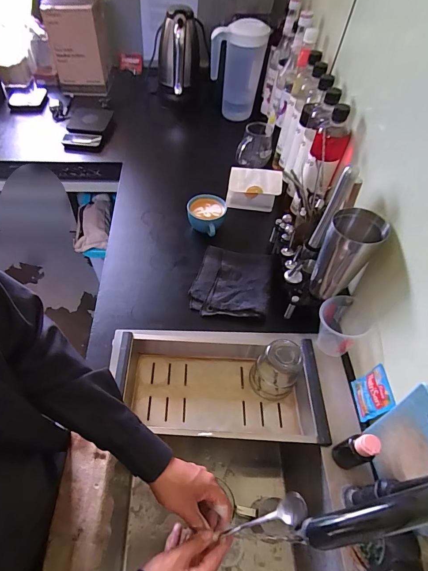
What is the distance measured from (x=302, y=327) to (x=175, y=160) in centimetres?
82.7

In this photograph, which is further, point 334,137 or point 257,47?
point 257,47

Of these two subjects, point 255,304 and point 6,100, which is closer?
point 255,304

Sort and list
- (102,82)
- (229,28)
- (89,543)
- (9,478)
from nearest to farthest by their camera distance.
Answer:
(9,478)
(89,543)
(229,28)
(102,82)

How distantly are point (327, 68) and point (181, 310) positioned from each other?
0.616 meters

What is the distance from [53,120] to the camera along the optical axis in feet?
3.754

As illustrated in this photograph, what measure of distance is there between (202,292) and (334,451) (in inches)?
15.48

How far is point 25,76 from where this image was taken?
1231 mm

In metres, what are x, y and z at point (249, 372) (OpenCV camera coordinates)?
(0.068, 0.183, 0.655)

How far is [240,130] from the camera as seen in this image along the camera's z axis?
119.0 cm

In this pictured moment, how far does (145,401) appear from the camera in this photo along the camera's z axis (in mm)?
604

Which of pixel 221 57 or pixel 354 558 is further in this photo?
pixel 221 57

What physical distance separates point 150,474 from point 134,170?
0.875 m

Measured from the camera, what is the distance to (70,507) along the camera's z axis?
43.1cm

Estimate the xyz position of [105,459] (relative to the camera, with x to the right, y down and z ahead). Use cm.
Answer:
(-17.9, 28.7, 47.9)

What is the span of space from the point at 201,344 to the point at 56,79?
47.27 inches

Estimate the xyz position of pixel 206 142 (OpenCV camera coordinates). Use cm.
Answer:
(-3.8, -47.5, 118.6)

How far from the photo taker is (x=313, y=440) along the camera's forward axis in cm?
54.0

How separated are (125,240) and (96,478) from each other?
1.792ft

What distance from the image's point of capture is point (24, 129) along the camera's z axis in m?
1.193

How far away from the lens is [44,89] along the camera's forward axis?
127.1 cm

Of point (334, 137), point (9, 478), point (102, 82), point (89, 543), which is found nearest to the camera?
point (9, 478)

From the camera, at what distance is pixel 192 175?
117.2 centimetres
